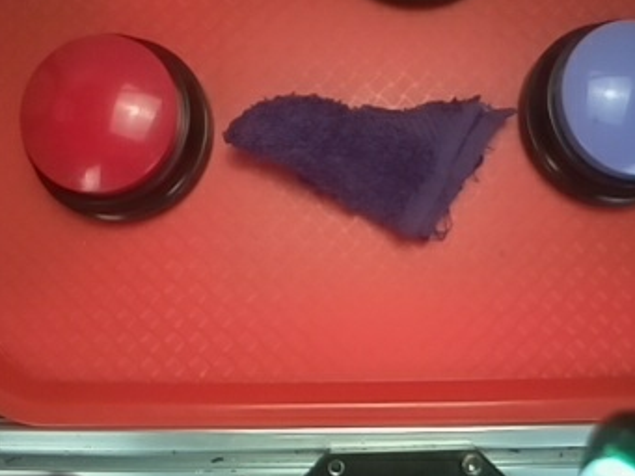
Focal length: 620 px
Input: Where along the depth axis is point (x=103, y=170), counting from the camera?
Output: Approximately 10.8 inches
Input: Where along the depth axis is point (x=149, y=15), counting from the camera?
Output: Approximately 12.3 inches
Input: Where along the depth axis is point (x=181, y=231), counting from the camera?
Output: Approximately 11.7 inches
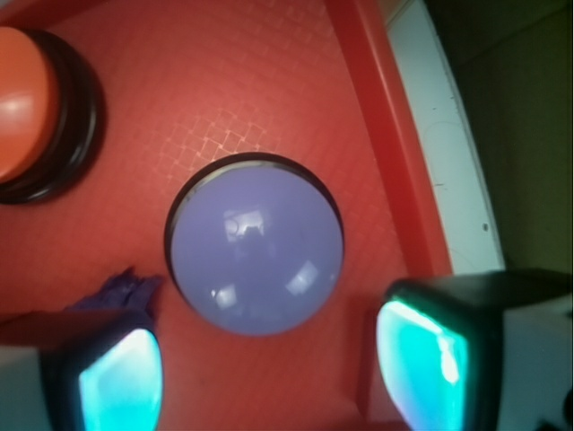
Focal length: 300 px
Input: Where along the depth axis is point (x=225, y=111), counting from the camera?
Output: Approximately 5.8 inches
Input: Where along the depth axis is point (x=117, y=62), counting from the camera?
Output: Approximately 5.6 inches
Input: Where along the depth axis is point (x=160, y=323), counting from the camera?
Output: Approximately 6.1 inches
